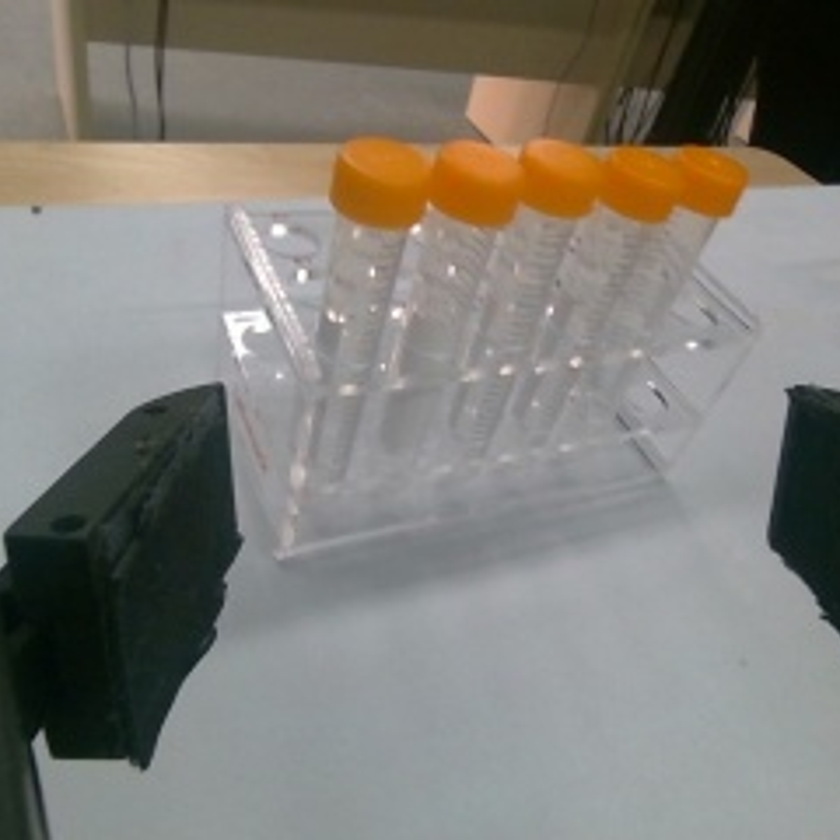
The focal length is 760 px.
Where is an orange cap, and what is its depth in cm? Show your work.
Position in the image: (379, 190)
Edge pixels: (332, 174), (426, 190)
Apparent span = √((426 - 332)² + (190 - 174)²) = 95 px
Physical span ≈ 2.0 cm
Depth = focal length × physical span / apparent span = 760 × 2.0 / 95 = 16.0 cm
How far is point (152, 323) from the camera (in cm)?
28.9
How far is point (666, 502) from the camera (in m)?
0.28
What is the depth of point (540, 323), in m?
0.21
